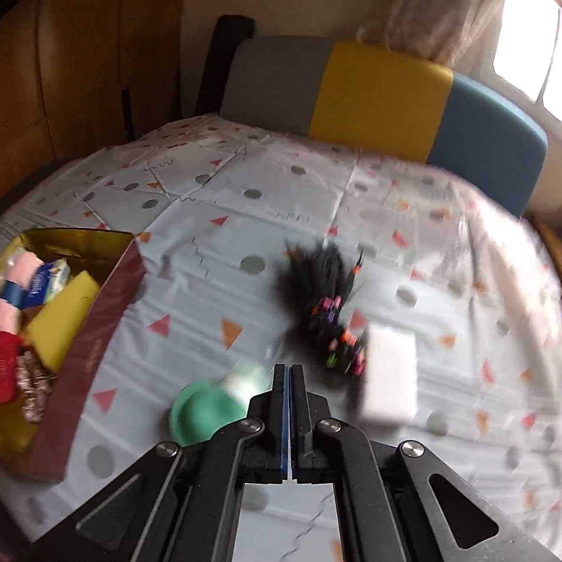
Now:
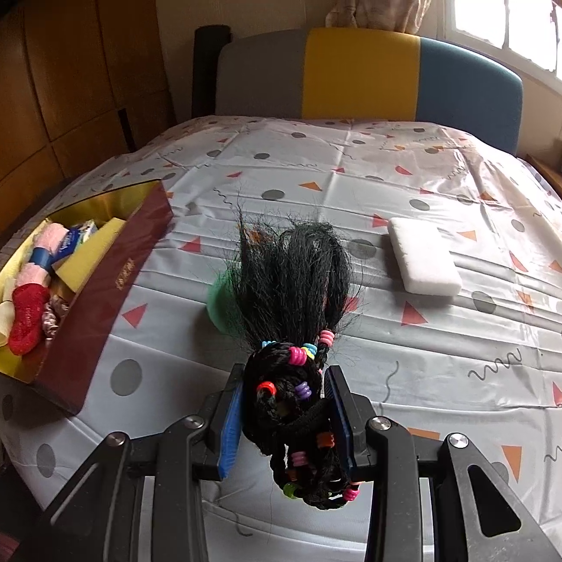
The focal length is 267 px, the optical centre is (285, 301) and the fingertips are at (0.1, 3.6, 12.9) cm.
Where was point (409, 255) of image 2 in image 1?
[371, 383]
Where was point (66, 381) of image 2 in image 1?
[49, 456]
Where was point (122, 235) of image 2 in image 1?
[93, 309]
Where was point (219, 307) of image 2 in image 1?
[182, 422]
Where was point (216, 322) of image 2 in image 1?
[178, 435]
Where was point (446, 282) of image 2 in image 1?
[398, 416]
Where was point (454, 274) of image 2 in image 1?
[411, 403]
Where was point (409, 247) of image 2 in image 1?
[375, 374]
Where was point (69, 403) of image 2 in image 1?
[53, 474]
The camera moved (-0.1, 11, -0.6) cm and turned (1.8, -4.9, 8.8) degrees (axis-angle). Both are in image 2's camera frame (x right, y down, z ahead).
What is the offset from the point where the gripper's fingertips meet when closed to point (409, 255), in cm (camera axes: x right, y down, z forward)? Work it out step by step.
Same point in image 1: (371, 383)
Lens distortion: too large to triangulate
Depth by eye ~ 22.3 cm
Right of the camera ~ 11.3 cm
Down from the camera ~ -4.3 cm
Offset = (right, down, depth) - fingertips = (11.3, -4.3, 22.3) - (0.1, 3.6, 12.9) = (11.2, -7.9, 9.4) cm
Between the fingers? no
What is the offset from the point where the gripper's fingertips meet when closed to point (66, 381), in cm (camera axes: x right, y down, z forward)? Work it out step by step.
Same point in image 1: (49, 456)
Lens distortion: too large to triangulate
Depth by eye ~ 14.1 cm
Right of the camera ~ -16.3 cm
Down from the camera ~ 6.0 cm
Offset = (right, down, depth) - fingertips = (-16.3, 6.0, 14.1) - (0.1, 3.6, 12.9) = (-16.4, 2.4, 1.2) cm
Between the fingers? no
